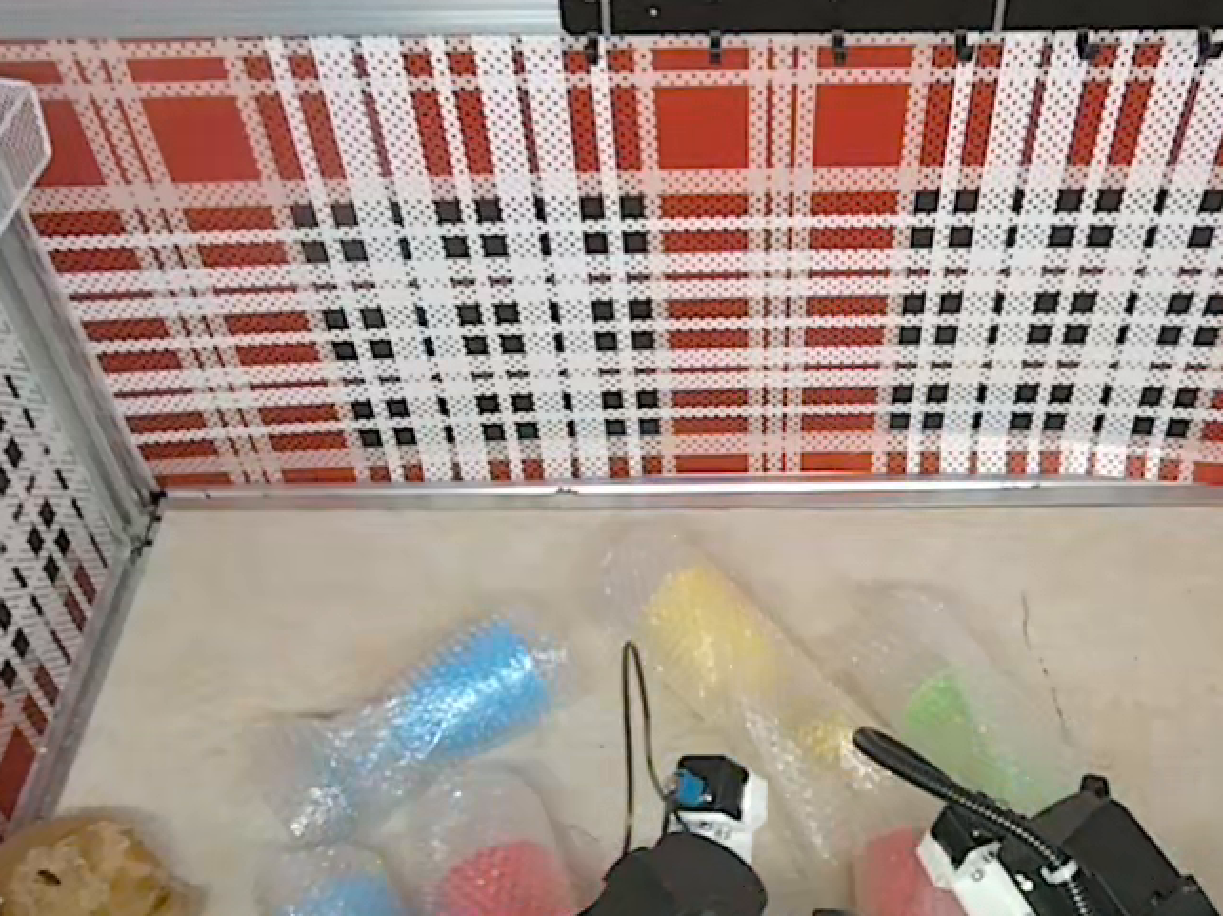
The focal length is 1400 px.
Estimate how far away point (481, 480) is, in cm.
128.7
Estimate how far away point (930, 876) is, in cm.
77.7
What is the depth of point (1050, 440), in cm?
127.2
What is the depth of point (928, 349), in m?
1.191
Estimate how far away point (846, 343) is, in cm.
118.7
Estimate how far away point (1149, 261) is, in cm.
111.5
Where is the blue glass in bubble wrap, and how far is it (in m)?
(486, 677), 1.010 m
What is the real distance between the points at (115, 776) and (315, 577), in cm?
22.4
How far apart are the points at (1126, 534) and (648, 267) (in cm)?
47.9
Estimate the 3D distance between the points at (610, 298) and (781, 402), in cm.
19.1
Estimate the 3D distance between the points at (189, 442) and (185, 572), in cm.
12.3
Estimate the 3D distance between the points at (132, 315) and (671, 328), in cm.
43.6
